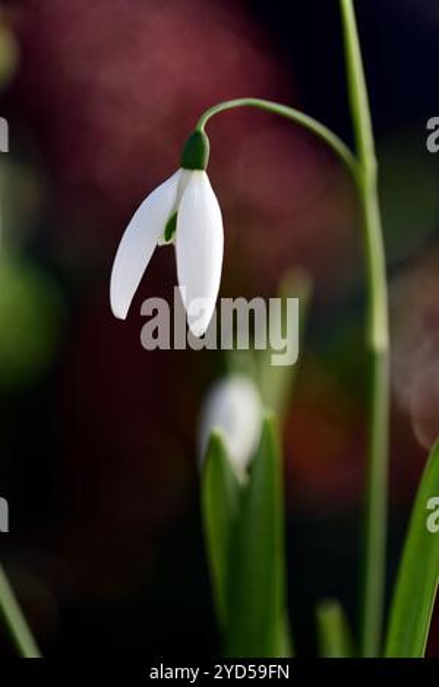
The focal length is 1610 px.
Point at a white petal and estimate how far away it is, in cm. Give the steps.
Pixel: (199, 250)
Opposite edges: (199, 171), (199, 335)
Apparent size = 335 − 171 = 164 px
Physical size ≈ 2.4 cm
Depth = focal length × physical size / apparent size = 1610 × 2.4 / 164 = 23.6 cm
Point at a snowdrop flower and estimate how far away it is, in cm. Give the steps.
Pixel: (179, 227)
Opposite edges: (123, 319), (199, 130)
Apparent size = √((199 − 123)² + (319 − 130)²) = 204 px
Physical size ≈ 3.0 cm
Depth = focal length × physical size / apparent size = 1610 × 3.0 / 204 = 23.7 cm
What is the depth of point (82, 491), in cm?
34.1
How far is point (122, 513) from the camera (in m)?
0.342
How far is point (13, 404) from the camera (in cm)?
34.1
